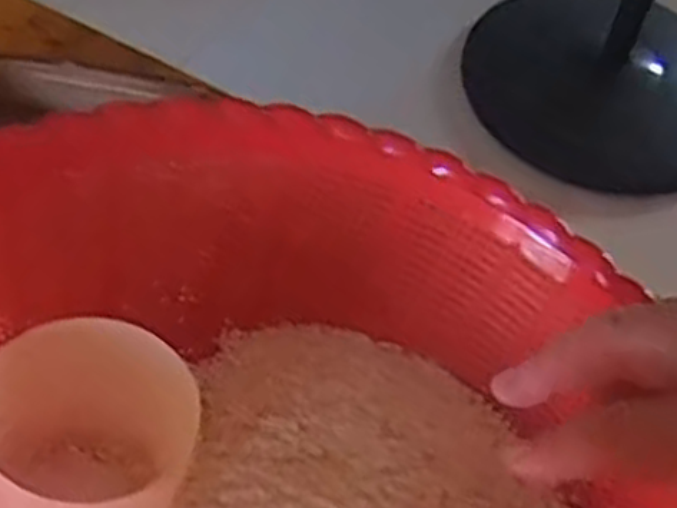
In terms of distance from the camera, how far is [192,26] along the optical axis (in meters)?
2.088

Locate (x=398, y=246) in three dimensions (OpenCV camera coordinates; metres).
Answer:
(0.028, -0.004, 0.470)

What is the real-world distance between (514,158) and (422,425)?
1.160 metres

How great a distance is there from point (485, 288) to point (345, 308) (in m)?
0.071

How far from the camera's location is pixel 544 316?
455mm

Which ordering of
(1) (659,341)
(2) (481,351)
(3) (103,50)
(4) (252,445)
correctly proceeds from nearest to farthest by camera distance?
(1) (659,341) < (4) (252,445) < (2) (481,351) < (3) (103,50)

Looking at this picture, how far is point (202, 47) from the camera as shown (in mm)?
2114

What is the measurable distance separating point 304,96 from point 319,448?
1829 millimetres

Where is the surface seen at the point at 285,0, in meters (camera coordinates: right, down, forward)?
(-0.110, -0.527, 2.053)

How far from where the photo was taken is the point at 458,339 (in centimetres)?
48.0

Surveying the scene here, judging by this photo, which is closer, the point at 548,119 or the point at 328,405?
the point at 328,405

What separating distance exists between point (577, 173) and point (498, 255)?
1.335m

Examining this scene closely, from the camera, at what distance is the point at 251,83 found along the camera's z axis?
2163 millimetres

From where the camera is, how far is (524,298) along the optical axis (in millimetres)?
456

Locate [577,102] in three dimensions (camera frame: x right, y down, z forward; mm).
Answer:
(413, -262, 1730)

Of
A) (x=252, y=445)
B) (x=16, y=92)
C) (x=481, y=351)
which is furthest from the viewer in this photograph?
(x=16, y=92)

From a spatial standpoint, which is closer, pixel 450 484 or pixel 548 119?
pixel 450 484

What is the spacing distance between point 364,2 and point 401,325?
1671mm

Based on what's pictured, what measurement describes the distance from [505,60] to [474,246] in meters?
1.348

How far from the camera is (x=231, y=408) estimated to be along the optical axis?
1.493 ft

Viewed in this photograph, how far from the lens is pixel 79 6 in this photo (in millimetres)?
2072

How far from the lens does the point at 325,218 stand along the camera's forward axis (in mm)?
468

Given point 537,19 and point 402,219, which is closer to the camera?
point 402,219
